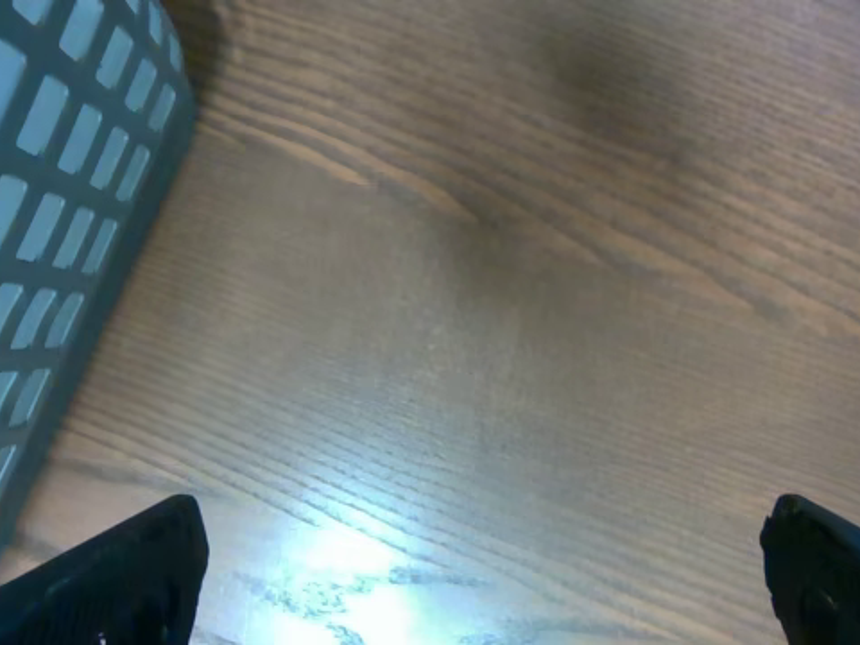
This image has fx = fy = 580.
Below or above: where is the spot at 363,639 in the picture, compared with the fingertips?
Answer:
In the picture, the spot at 363,639 is below the fingertips.
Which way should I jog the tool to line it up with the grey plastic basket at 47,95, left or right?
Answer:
Easy: left.
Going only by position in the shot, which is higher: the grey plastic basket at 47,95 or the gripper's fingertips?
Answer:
The grey plastic basket at 47,95 is higher in the shot.
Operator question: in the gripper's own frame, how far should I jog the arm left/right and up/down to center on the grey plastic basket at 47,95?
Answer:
It's 14.5 cm to the left and 5.6 cm up in the gripper's frame.
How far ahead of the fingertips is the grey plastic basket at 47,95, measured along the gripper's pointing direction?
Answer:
Around 13.7 cm to go.
